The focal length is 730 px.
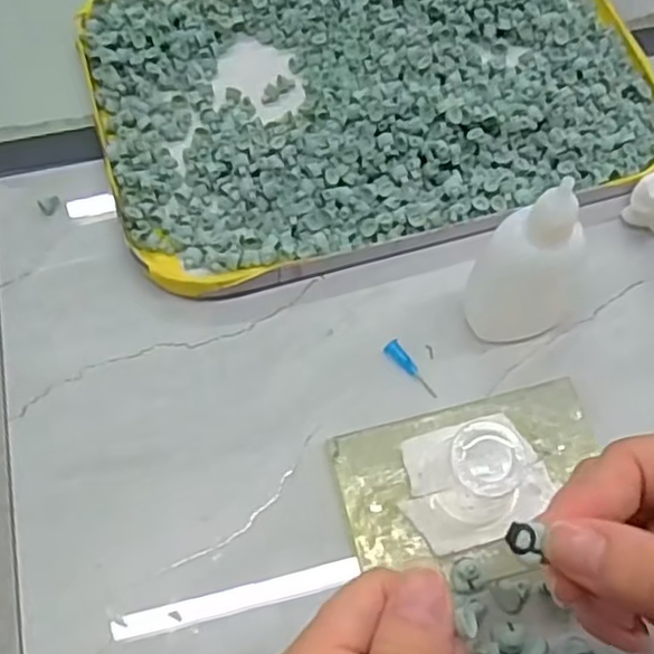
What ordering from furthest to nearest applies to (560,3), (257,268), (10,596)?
1. (560,3)
2. (257,268)
3. (10,596)

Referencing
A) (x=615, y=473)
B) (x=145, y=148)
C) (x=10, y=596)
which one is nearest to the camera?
(x=615, y=473)

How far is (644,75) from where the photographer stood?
1.224 ft

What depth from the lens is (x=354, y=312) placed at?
326mm

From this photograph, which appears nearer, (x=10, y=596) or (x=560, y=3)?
(x=10, y=596)

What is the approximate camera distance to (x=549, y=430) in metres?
0.295

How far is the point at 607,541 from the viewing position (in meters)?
0.191

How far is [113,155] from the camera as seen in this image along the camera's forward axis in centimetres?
35.2

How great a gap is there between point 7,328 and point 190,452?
102 millimetres

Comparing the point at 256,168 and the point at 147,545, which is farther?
the point at 256,168

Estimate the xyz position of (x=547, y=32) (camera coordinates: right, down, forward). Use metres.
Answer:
(0.117, -0.155, 0.387)

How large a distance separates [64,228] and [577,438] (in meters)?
0.250

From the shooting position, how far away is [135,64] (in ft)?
1.236

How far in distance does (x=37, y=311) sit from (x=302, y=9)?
0.210m

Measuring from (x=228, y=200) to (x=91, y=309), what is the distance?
0.079 metres

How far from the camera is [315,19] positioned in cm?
39.3

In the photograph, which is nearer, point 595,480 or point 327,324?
point 595,480

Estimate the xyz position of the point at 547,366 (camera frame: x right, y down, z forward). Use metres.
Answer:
(0.095, 0.017, 0.311)

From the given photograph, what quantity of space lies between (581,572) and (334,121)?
23.6cm

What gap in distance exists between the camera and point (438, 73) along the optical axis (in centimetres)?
36.7

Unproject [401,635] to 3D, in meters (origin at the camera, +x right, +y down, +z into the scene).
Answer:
(0.019, 0.079, 0.183)

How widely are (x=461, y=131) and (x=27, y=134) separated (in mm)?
215

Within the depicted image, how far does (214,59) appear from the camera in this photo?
0.386m
